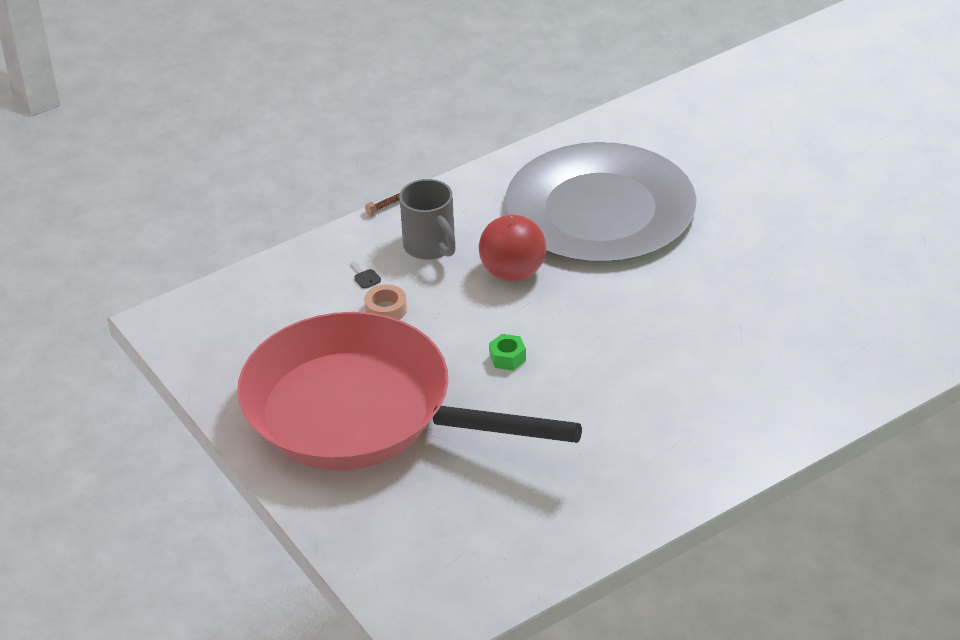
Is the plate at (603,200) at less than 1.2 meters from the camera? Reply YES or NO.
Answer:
NO
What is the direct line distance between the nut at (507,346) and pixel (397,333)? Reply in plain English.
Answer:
~0.13 meters
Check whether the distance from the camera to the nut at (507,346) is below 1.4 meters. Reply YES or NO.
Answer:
NO
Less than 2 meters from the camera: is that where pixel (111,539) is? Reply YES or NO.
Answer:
NO
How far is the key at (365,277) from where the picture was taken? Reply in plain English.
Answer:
I'd estimate 2.50 meters.
